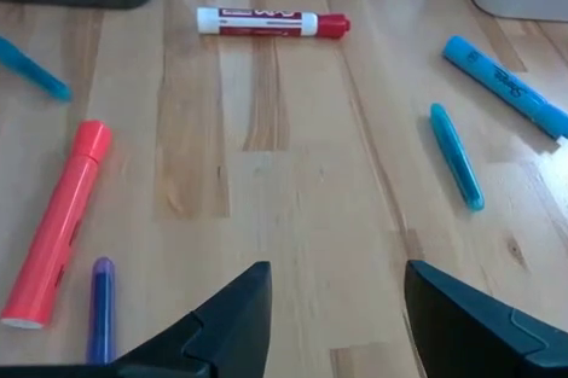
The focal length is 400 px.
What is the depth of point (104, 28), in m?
0.298
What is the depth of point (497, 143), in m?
0.292
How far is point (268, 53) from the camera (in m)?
0.308
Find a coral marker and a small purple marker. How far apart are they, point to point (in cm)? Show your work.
Coral marker: pixel (51, 230), depth ~ 19.7 cm
Small purple marker: pixel (100, 307), depth ~ 18.9 cm
Gap in the image plane ~ 4.7 cm
Depth gap = 19.7 - 18.9 = 0.8 cm
Distance = sqrt(gap in the image plane**2 + depth gap**2) = sqrt(4.7**2 + 0.8**2) = 4.8 cm
